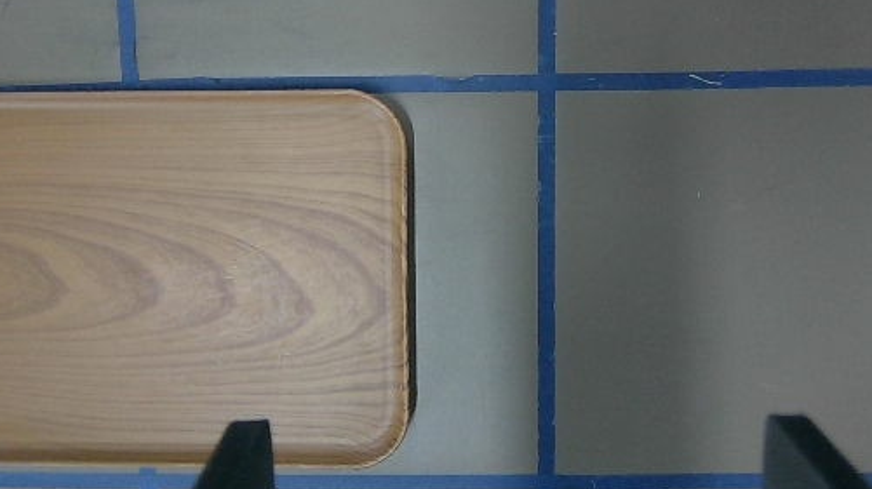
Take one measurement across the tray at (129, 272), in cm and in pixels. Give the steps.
Physical span ≈ 22.5 cm
Edge pixels: (149, 93), (149, 462)
Apparent span = 462 - 93 = 369 px
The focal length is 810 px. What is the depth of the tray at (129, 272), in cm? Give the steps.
Depth = focal length × physical span / apparent span = 810 × 22.5 / 369 = 49.4 cm
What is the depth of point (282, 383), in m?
0.486
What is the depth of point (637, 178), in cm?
47.2
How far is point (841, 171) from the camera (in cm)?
46.8
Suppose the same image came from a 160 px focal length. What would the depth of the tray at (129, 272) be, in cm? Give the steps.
Depth = focal length × physical span / apparent span = 160 × 22.5 / 369 = 9.8 cm
